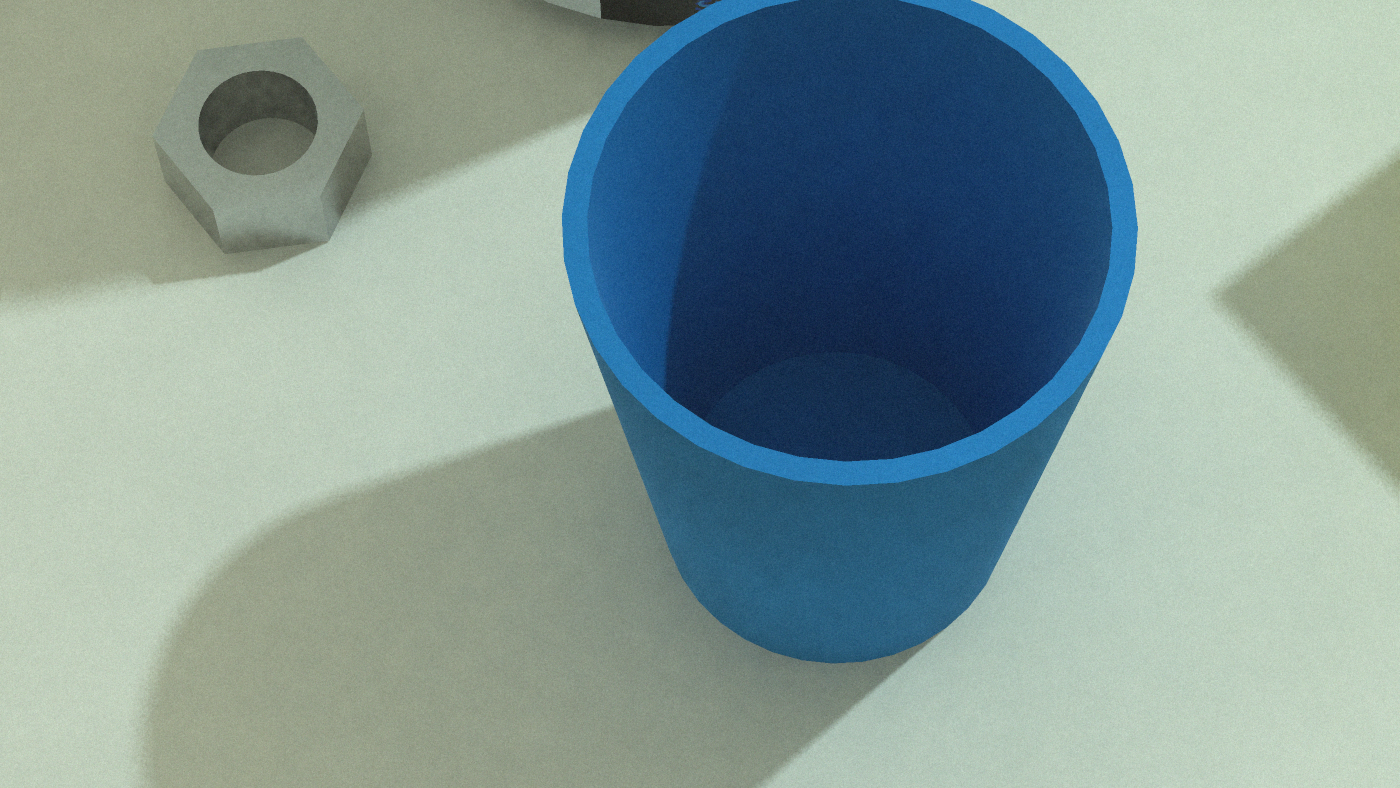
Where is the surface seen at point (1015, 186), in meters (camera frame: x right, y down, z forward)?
(0.039, -0.026, 0.491)

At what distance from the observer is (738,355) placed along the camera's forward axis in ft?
1.752

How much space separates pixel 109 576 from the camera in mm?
533

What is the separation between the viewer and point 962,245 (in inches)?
20.06

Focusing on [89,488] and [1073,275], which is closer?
[1073,275]

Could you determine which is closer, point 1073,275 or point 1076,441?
point 1073,275

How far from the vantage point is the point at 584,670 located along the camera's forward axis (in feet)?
1.726

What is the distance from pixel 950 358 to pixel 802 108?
0.174 ft

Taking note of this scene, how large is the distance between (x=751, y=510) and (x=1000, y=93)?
0.061 metres

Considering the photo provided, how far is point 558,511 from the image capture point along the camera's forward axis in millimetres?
536

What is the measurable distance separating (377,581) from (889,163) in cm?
9.2

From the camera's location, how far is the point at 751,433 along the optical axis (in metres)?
0.536

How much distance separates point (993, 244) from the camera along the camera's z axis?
0.503 metres

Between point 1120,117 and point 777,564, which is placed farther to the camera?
point 1120,117

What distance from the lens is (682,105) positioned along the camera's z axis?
0.481 m

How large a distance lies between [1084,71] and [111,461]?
14.9 cm

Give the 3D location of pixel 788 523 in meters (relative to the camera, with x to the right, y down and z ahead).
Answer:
(0.010, 0.015, 0.465)
